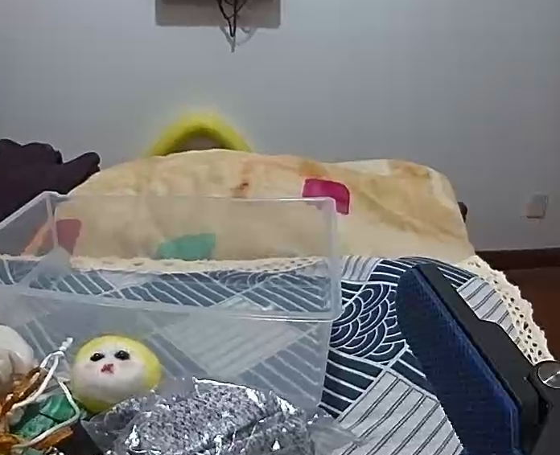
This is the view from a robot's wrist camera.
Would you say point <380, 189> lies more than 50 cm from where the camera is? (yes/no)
yes
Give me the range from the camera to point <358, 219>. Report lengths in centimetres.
84 cm
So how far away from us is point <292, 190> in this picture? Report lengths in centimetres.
88 cm
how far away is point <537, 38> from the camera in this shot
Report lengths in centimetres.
153 cm
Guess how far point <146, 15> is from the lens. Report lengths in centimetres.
152 cm
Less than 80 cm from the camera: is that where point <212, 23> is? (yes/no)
no
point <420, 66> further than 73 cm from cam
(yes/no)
yes
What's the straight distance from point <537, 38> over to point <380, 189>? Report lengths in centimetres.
113 cm
